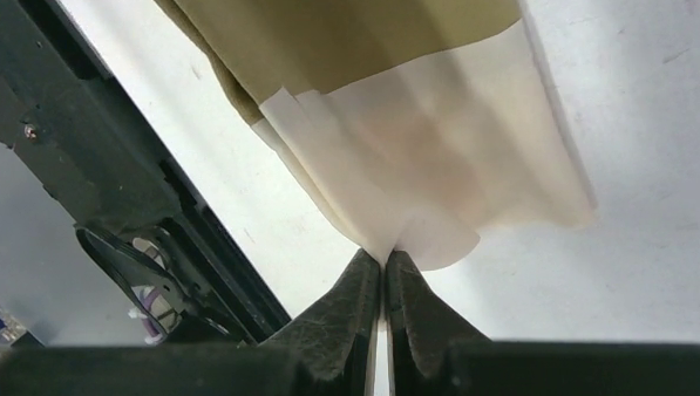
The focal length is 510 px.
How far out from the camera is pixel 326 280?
28.0 centimetres

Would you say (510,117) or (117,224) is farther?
(117,224)

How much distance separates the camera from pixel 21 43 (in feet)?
0.95

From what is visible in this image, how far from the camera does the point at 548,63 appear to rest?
0.488 feet

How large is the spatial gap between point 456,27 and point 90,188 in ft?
0.93

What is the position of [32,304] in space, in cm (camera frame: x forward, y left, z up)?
(60.3, 35.9, -12.1)

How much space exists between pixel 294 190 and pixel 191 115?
62 millimetres

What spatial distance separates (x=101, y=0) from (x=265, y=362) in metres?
0.25

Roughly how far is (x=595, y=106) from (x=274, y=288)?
218 millimetres

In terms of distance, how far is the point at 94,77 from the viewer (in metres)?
0.29

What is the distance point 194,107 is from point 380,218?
0.441ft

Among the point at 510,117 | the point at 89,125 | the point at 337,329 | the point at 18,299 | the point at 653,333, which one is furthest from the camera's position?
the point at 18,299

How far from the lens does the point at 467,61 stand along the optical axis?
159mm

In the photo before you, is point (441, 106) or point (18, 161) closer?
point (441, 106)

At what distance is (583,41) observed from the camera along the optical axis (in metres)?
0.14

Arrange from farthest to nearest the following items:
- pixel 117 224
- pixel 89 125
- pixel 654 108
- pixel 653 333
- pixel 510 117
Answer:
1. pixel 117 224
2. pixel 89 125
3. pixel 653 333
4. pixel 510 117
5. pixel 654 108

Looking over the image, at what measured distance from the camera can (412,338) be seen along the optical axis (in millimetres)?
81

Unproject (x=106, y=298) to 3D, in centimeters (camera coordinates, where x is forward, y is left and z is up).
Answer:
(46.9, 21.6, -8.9)

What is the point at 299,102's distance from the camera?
15.1 centimetres

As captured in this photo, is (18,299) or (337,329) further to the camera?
(18,299)

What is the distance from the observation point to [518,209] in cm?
18.3

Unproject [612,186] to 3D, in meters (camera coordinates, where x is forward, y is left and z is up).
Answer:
(0.162, -0.087, 0.004)

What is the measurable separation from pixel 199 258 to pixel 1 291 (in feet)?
1.43
